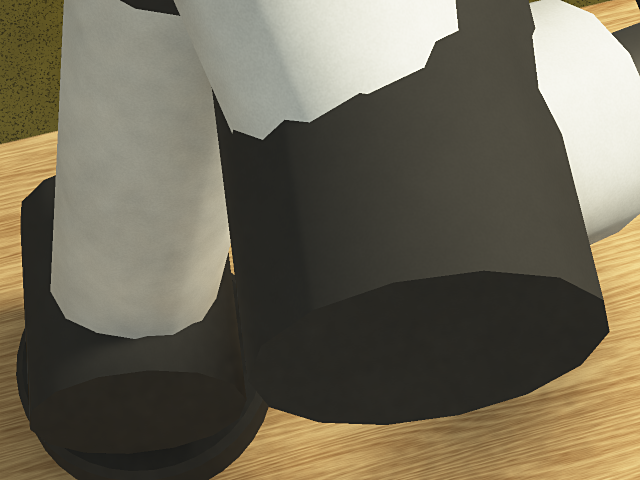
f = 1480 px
Camera distance of the surface at <28, 302>? I need it in millimeters. Answer in JSON.
Answer: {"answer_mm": 717}
Distance of the surface at <393, 96> from the lens? I need it in millimeters. Answer in JSON.
Answer: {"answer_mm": 404}
Which is farther away in this picture, the surface at <400, 266> or the surface at <161, 445>? Answer in JSON.
Answer: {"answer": "surface at <161, 445>"}
Quick one: depth of the surface at <149, 410>? I need it in millimeters. Answer in JSON.
Answer: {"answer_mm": 712}
Is distance camera to the surface at <205, 413> smaller than 2000 millimetres? Answer in JSON.
Answer: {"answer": true}
Distance from camera to the surface at <577, 124>: does it exceed 700 millimetres? Answer in JSON.
Answer: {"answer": false}
Checking: how far is the surface at <393, 96> from the surface at <161, 445>? I need it in millimeters. Answer in JSON.
Answer: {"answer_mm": 393}
How far is the surface at <149, 410> away from the surface at <400, 266>? I need it in millimeters. Answer in JSON.
Answer: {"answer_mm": 356}
